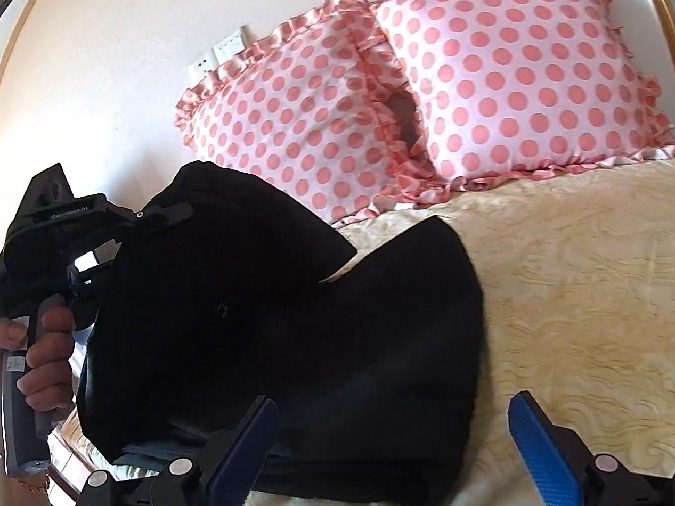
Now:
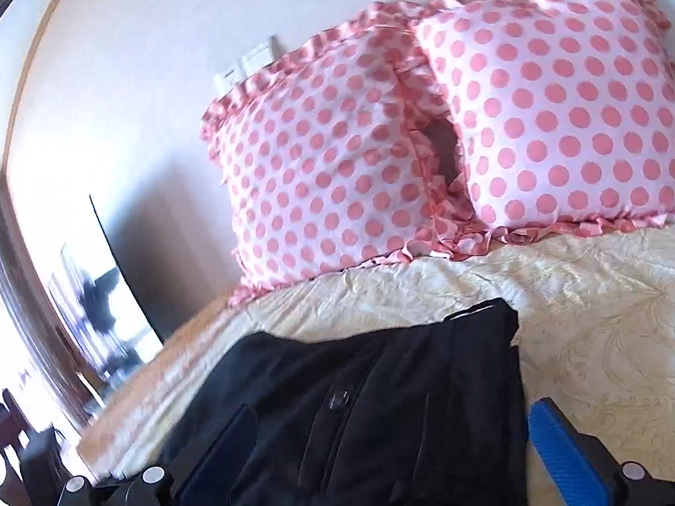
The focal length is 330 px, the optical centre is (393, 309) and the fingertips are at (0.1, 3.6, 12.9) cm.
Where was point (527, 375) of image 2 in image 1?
[486, 274]
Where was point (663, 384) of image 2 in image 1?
[617, 265]
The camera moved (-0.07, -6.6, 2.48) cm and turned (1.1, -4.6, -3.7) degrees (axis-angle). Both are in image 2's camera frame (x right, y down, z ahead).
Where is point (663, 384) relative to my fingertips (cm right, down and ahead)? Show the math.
Match in image 1: (617, 265)
Lens distortion: too large to triangulate
Depth: about 15.8 cm
Right of the camera: about 17.8 cm
Down from the camera: about 5.0 cm
Offset = (right, down, depth) - fingertips = (17.8, 5.0, 15.8) - (0.1, 3.6, 12.9) = (17.7, 1.4, 2.9) cm
Between the fingers? no
